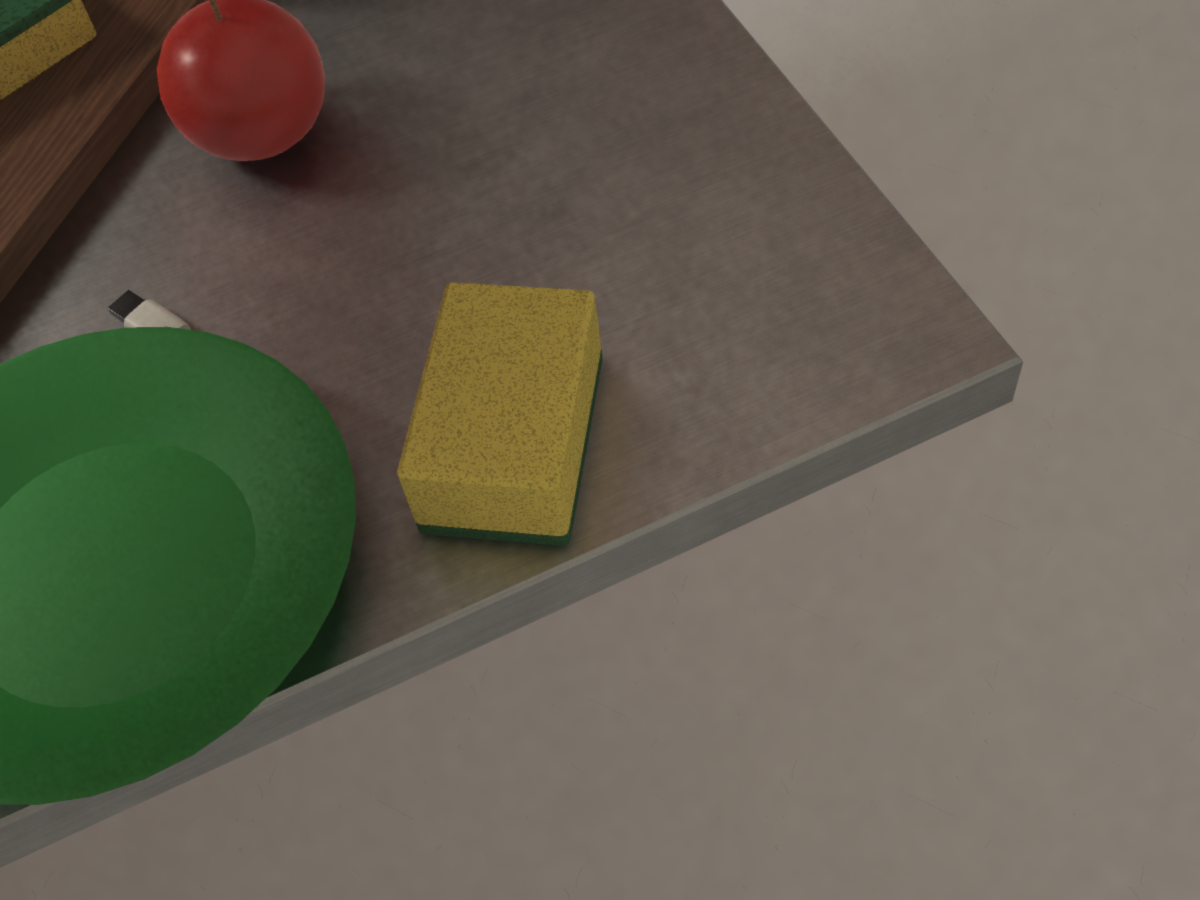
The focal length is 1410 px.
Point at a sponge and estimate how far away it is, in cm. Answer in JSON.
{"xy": [503, 414], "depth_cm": 49.0}
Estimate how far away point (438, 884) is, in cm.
110.0
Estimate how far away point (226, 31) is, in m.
0.58
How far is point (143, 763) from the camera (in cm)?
45.0
